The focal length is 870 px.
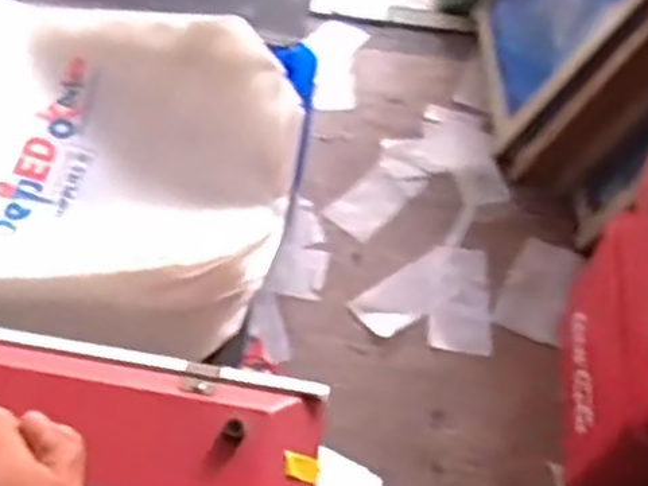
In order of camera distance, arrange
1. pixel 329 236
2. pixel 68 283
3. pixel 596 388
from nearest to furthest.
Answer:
pixel 68 283
pixel 596 388
pixel 329 236

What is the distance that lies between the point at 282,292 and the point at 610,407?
644 mm

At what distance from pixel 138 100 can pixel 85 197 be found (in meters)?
0.112

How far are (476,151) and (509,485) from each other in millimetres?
825

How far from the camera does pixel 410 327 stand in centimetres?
176.9

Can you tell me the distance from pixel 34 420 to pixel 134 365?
14.4 cm

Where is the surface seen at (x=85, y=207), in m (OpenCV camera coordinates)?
(-0.211, -0.031, 0.757)

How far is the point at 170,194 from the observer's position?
2.567ft

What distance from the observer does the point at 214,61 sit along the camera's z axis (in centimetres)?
80.2

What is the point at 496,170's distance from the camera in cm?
204.2

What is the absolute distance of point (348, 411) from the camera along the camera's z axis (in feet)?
5.425

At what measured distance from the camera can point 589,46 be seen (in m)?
1.965

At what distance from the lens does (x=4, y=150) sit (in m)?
0.775

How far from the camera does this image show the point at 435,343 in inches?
68.97

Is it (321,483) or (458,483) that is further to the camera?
(458,483)

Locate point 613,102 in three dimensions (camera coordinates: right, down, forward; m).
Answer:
(0.592, -0.290, 1.872)

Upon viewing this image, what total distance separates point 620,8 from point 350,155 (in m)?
0.640

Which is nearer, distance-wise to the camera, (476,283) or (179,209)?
(179,209)

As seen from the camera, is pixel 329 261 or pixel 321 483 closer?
pixel 321 483

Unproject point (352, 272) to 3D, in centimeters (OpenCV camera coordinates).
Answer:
(5.6, 6.1, 182.4)

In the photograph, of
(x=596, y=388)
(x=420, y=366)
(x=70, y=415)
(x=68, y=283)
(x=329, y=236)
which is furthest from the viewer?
(x=329, y=236)

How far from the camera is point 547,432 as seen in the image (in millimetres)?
1676

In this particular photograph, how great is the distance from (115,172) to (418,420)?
3.371 ft
